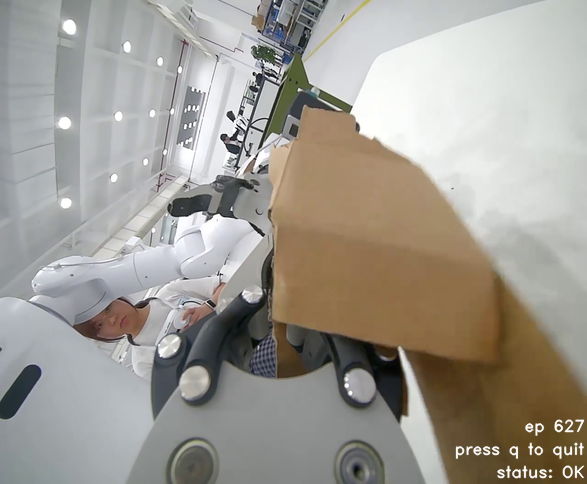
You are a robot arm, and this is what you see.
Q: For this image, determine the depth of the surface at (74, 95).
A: approx. 11.3 ft
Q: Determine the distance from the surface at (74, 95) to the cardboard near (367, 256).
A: approx. 17.7 ft
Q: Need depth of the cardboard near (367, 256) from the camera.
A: approx. 0.2 ft
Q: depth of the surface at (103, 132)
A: approx. 13.8 ft
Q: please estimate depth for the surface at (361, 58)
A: approx. 6.3 ft
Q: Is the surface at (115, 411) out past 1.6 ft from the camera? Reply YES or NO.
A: NO
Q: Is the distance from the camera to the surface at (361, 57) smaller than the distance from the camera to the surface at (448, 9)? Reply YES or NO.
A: NO
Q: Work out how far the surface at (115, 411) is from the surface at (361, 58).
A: approx. 8.7 ft
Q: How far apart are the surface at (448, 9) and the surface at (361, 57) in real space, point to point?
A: approx. 3.3 ft
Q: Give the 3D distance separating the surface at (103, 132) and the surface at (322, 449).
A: approx. 19.2 ft
